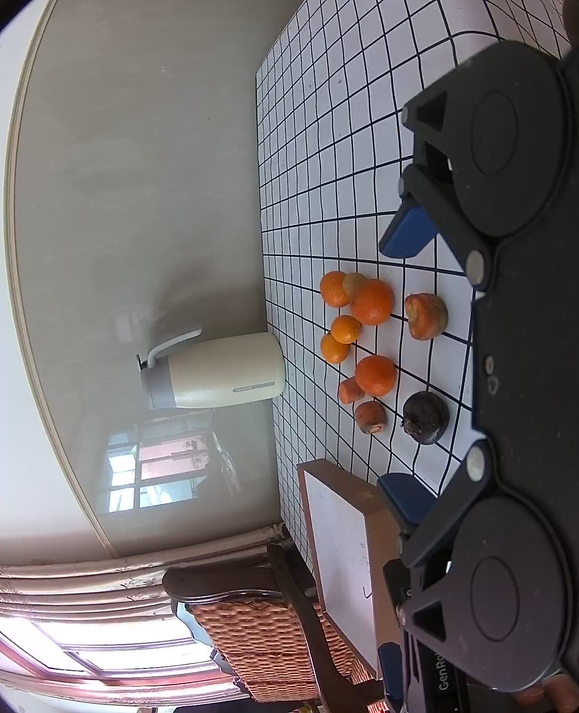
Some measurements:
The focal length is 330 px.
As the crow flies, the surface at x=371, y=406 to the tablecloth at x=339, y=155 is 28cm.
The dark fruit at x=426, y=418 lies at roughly 24cm from the camera.
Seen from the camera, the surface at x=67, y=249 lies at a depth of 52cm.
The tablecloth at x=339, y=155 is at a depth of 32cm.
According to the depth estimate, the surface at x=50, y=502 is 67cm from the camera.
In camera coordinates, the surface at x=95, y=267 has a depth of 56cm.
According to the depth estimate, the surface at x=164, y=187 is 56cm from the camera.
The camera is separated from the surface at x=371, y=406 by 33cm.
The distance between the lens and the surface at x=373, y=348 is 34cm.
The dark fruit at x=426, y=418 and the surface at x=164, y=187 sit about 63cm from each other.
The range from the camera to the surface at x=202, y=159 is 56cm.
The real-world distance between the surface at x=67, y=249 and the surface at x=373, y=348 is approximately 62cm.
